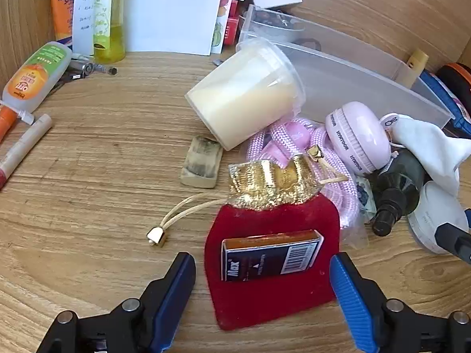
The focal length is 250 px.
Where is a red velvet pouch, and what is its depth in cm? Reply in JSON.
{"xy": [274, 295], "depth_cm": 11.7}
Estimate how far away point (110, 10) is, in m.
0.179
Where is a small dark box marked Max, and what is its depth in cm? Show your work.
Position in the image: (271, 260)
Edges: (220, 261), (319, 251)
Apparent size = sqrt((319 - 220)^2 + (261 - 251)^2) = 100 px
Physical size: about 4.8 cm
Depth = focal length * physical size / apparent size = 250 * 4.8 / 100 = 12.0 cm
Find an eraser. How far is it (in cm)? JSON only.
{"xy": [201, 167], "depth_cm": 15.5}
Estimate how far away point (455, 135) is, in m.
0.379
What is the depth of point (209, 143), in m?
0.170
